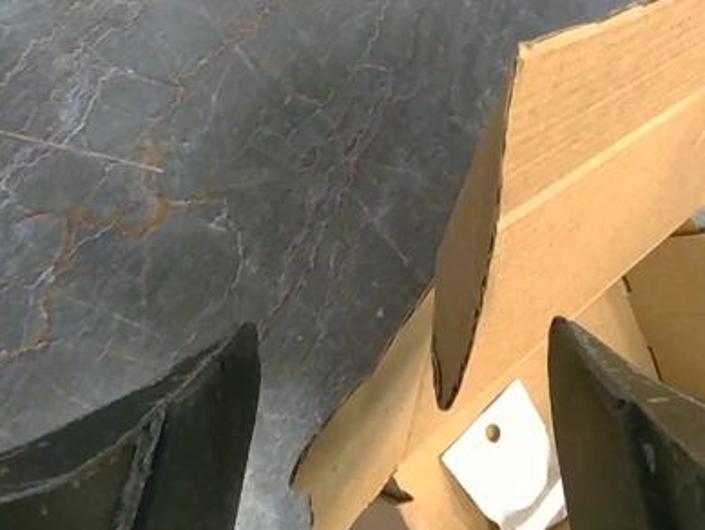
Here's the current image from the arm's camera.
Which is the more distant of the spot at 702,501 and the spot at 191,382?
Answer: spot at 191,382
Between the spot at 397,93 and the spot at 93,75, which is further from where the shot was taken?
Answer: spot at 397,93
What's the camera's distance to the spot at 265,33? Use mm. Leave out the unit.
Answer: 246
